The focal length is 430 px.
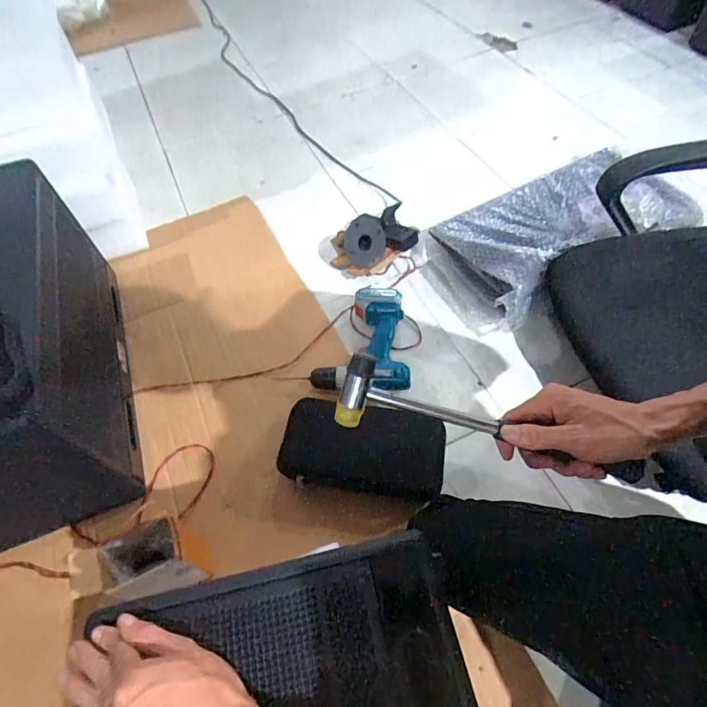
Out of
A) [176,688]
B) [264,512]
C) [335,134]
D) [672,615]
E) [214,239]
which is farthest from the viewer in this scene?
[335,134]

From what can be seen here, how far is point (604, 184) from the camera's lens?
739mm

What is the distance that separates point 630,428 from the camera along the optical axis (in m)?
0.34

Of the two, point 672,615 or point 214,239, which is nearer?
point 672,615

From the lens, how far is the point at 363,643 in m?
0.35

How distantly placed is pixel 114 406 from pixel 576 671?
2.475 ft

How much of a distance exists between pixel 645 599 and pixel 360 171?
108.2 cm

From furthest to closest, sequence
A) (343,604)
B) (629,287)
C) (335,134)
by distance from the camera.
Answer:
(335,134)
(629,287)
(343,604)

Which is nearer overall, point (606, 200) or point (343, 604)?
point (343, 604)

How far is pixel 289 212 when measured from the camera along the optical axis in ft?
3.96

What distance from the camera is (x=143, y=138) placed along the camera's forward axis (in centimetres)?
123.9

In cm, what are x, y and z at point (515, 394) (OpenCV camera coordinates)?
(29.6, 7.5, 79.7)

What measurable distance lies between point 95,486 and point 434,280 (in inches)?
29.08

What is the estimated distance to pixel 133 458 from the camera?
742mm

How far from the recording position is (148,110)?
137.3 cm

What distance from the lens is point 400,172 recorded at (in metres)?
1.24

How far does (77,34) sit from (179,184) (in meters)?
1.12

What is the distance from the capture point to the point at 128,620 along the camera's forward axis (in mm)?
348

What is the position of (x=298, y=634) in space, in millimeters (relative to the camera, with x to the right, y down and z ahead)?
(-45, 232, 358)

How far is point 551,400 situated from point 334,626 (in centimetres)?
26.3

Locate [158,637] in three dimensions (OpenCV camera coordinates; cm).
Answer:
(-15.1, 22.0, 33.6)

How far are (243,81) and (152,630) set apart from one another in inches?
63.20
